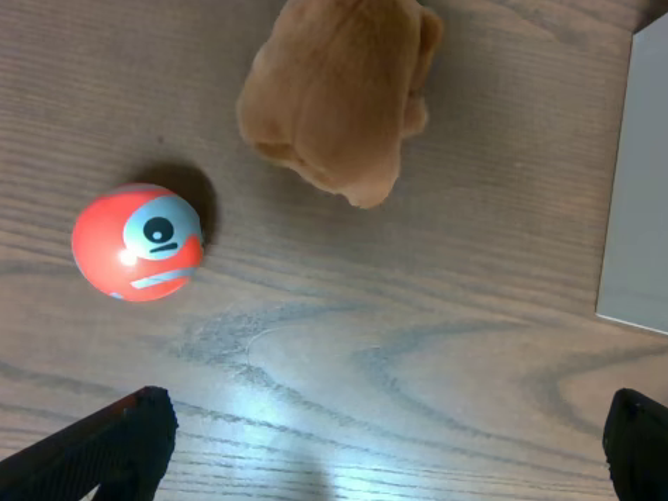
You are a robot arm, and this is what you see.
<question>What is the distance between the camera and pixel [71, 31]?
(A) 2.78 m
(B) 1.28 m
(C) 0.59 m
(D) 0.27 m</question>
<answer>(D) 0.27 m</answer>
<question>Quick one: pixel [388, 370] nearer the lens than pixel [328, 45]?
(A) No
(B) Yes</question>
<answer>(A) No</answer>
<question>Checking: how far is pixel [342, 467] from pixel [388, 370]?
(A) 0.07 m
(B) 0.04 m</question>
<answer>(A) 0.07 m</answer>
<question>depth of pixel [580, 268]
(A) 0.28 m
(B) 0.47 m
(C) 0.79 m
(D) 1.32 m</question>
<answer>(A) 0.28 m</answer>
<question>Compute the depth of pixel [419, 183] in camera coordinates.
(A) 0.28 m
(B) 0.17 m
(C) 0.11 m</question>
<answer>(A) 0.28 m</answer>
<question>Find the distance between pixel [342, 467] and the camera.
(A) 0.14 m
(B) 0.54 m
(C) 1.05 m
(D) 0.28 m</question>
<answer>(D) 0.28 m</answer>
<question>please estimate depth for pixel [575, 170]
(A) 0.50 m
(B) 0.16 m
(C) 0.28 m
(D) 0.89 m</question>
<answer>(C) 0.28 m</answer>
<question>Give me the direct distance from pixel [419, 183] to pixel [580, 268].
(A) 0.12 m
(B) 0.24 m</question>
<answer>(A) 0.12 m</answer>
